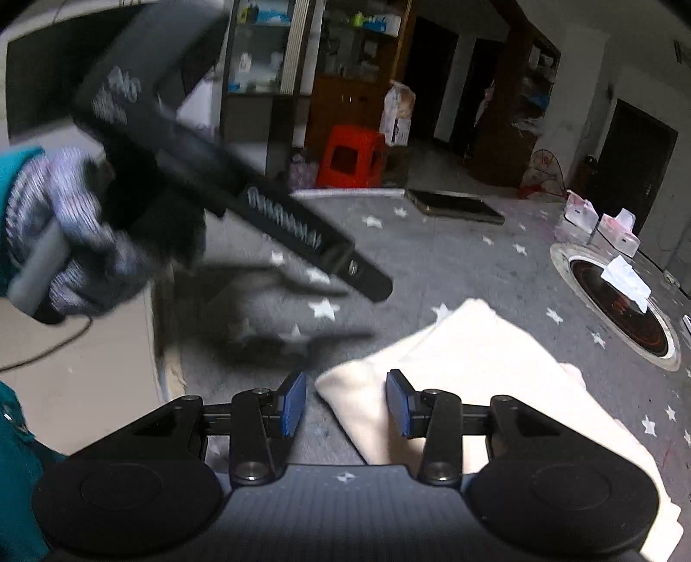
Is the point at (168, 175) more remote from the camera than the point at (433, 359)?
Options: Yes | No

No

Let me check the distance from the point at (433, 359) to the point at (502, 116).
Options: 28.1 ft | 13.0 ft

13.0 ft

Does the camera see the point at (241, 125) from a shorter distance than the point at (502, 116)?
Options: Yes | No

Yes

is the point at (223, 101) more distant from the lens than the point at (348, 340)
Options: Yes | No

Yes

